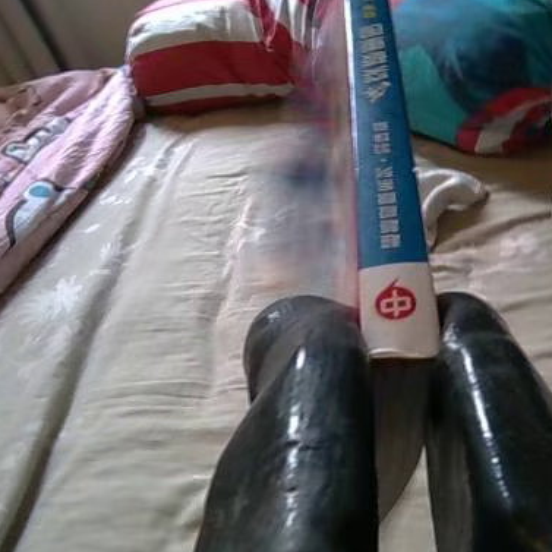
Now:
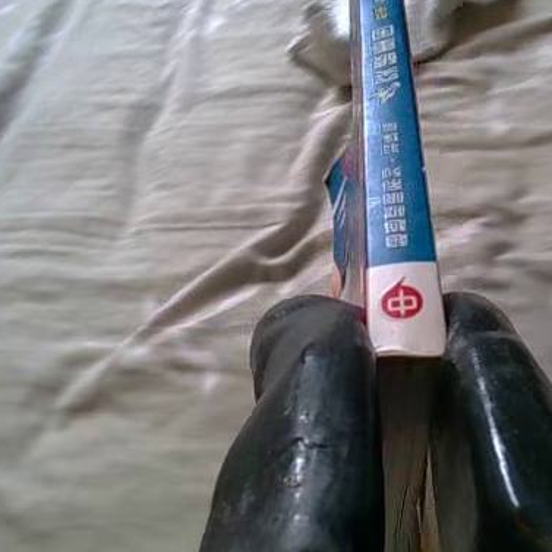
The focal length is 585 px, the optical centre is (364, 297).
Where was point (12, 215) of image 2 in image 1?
[120, 385]
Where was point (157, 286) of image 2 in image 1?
hidden
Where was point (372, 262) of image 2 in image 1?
moved
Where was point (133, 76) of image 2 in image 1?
[201, 275]
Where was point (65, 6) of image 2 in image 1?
[139, 224]
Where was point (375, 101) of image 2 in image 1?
moved
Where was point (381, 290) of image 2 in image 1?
moved
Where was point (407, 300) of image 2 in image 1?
moved
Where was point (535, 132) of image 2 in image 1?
[505, 302]
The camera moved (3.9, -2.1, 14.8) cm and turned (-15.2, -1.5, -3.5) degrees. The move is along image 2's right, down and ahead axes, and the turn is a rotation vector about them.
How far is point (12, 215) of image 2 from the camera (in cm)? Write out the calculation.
Same point in image 1: (120, 385)
Lens distortion: small
With the camera's turn undone = (120, 385) rotated by (15.2, 1.5, 3.5) degrees = (138, 214)
Shift in x = 138 − 12 = 126 px
Pixels from centre = 138 − 364 = -226 px
Depth = (focal length × move right − pixels from centre × move ahead) ÷ shift = (585 × 3.9 − (-226) × 14.8) ÷ 126 = (2281.5 − (-3344.8)) ÷ 126 = 5626.3 ÷ 126 = 44.7 cm
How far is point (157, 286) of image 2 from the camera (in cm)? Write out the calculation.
Same point in image 1: hidden, so can't triangulate
Depth ≈ 37.8 cm
